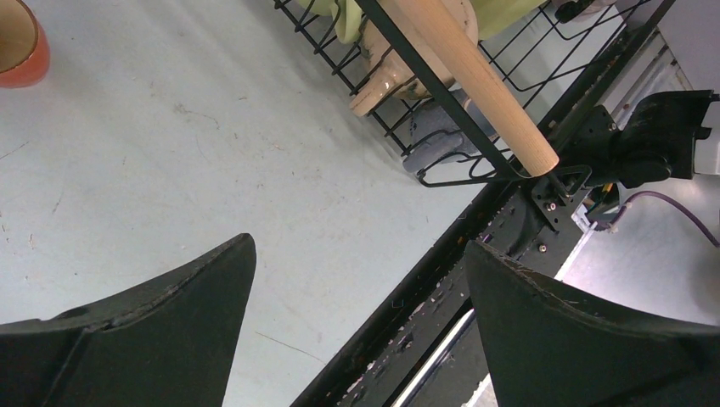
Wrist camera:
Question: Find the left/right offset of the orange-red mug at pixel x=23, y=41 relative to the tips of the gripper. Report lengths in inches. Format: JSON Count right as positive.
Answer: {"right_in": -9.0}

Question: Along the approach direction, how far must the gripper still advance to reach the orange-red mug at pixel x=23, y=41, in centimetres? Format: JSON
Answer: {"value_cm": 16.4}

